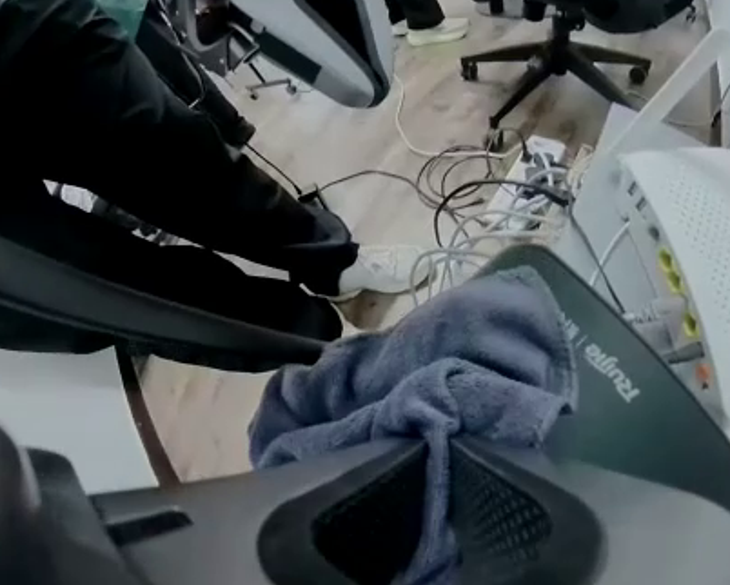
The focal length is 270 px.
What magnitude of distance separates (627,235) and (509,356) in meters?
0.14

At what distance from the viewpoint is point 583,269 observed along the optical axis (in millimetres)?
138

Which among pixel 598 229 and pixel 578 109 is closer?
pixel 598 229

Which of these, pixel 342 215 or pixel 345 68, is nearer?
pixel 345 68

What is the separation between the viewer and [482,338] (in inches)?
4.25

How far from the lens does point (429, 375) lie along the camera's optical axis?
10.6 centimetres

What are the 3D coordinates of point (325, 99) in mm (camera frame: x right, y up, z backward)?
(-212, 857, -1120)

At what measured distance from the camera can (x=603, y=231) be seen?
0.14 metres

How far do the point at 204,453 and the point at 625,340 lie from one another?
1.13 metres

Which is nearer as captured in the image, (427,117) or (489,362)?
(489,362)

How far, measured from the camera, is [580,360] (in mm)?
91

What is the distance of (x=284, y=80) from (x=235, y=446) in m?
1.66

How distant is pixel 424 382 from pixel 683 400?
12.0 cm

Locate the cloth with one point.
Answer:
(427, 362)

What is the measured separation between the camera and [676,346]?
8.8 centimetres

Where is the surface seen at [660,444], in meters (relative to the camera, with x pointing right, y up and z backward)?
(0.119, -0.066, -0.063)

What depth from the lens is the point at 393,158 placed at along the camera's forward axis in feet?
2.63

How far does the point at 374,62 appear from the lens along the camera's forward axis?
0.14 meters
